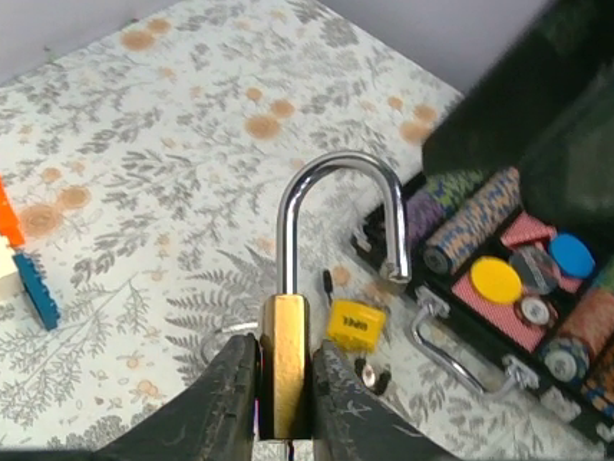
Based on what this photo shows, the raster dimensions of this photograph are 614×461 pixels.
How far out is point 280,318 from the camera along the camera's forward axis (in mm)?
134

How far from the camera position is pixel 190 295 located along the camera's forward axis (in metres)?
0.556

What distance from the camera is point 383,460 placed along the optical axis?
0.247 feet

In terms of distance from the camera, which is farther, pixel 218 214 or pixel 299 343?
pixel 218 214

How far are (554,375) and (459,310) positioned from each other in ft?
0.314

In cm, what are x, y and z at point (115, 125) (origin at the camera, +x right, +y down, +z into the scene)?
(-20.8, -11.3, 67.1)

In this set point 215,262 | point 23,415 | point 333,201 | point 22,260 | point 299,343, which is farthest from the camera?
point 333,201

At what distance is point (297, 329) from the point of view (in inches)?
5.26

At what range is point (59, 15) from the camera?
2.320 feet

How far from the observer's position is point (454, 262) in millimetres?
578

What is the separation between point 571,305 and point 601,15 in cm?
45.2

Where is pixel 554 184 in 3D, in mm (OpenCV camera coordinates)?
(45, -8, 114)

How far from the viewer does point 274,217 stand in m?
0.629

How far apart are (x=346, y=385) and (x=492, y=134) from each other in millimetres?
124

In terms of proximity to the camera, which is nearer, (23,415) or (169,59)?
(23,415)

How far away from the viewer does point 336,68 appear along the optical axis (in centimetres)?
79.6

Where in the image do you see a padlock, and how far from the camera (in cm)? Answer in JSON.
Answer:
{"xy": [284, 354], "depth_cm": 13.0}

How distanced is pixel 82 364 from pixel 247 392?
17.10 inches
